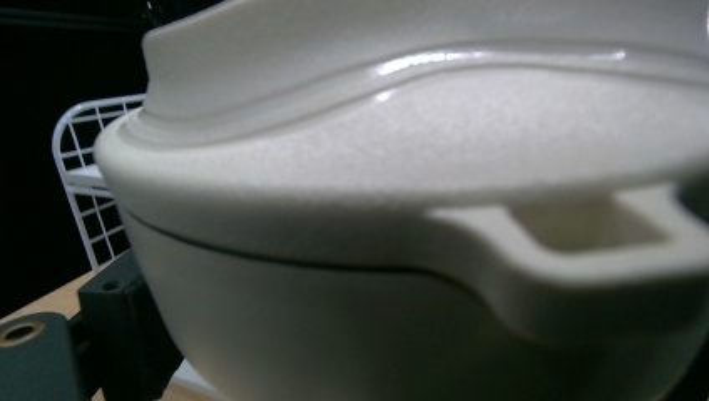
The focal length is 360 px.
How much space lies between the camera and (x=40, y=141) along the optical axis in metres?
0.99

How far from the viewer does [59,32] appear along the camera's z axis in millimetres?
1004

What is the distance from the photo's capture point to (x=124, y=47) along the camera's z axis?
1.17 meters

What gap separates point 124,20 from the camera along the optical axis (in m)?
1.16

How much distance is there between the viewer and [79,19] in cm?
104.2

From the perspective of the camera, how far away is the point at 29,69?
951 millimetres

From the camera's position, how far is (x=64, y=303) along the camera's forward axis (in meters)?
0.48

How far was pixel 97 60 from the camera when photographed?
3.608 feet

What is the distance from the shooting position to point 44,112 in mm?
994
